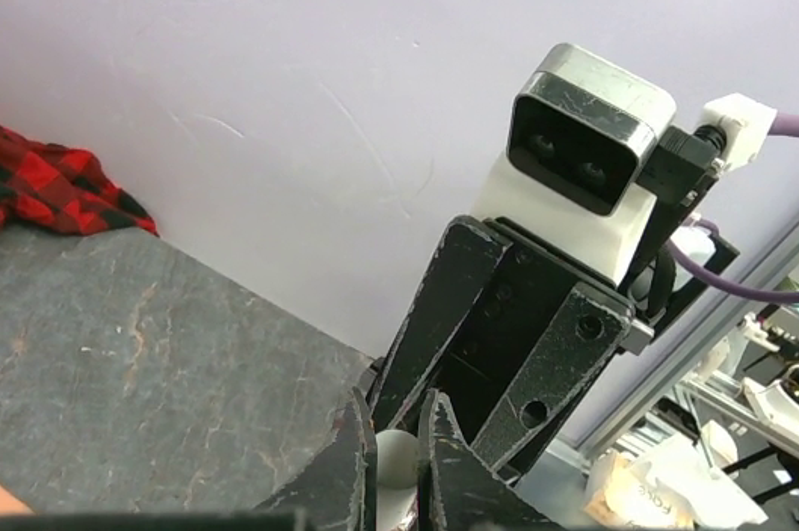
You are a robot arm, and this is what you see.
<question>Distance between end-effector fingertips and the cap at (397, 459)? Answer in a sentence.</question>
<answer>The cap at (397, 459) is located 0.5 inches from the end effector's fingertips.</answer>
